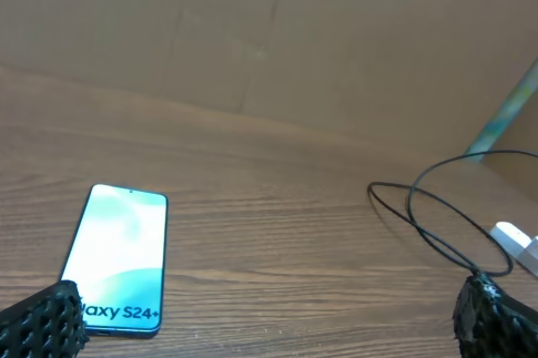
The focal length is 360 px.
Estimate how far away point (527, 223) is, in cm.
72.3
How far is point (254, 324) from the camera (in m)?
0.293
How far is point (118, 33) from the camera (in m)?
0.529
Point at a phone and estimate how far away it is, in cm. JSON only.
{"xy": [115, 259], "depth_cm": 28.5}
